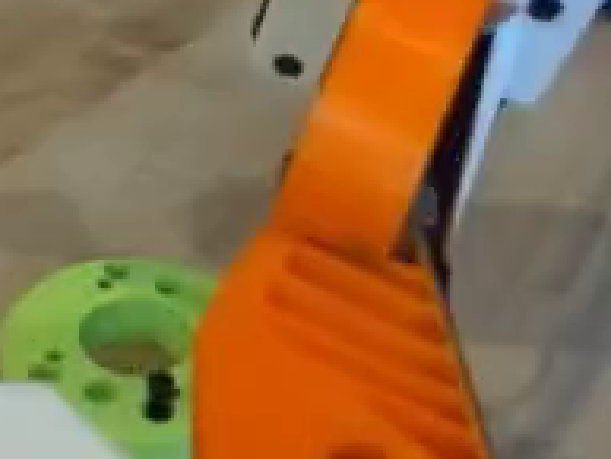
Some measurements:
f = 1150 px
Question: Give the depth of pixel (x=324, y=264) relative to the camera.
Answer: approximately 15 cm

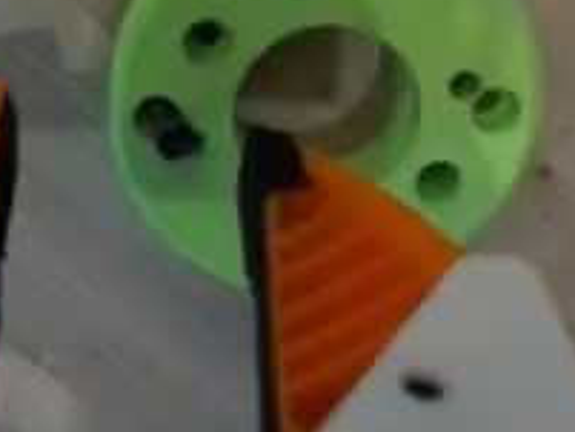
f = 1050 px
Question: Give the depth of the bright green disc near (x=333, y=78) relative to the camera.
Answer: approximately 23 cm

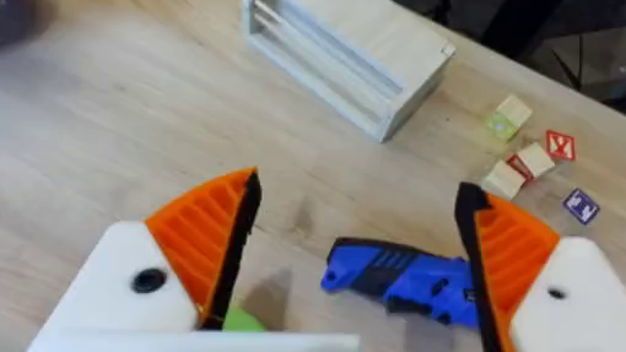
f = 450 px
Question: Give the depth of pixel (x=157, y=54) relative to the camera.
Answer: approximately 45 cm

